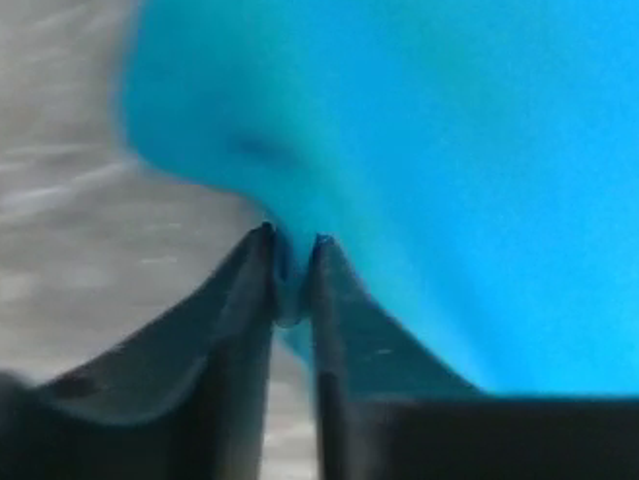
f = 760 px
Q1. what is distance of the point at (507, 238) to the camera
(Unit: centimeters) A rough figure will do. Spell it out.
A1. twenty-three centimetres

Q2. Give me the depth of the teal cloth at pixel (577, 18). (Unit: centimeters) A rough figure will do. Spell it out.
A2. nineteen centimetres

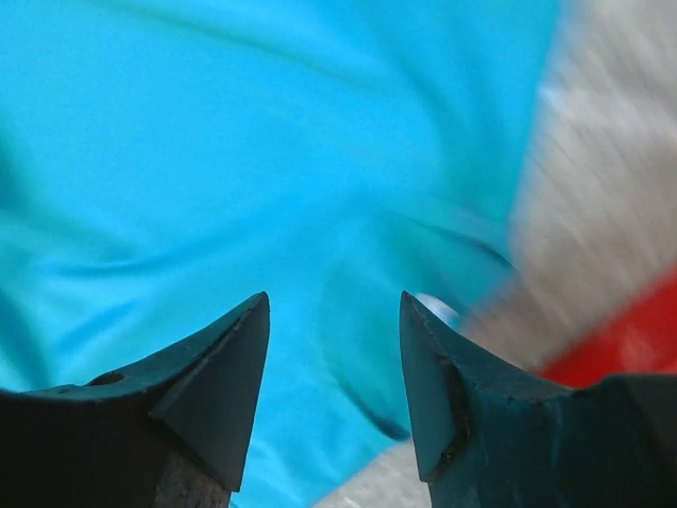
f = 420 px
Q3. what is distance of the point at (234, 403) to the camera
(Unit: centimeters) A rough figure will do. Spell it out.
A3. ten centimetres

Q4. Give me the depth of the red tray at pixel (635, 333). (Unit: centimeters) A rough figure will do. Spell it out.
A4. twenty-four centimetres

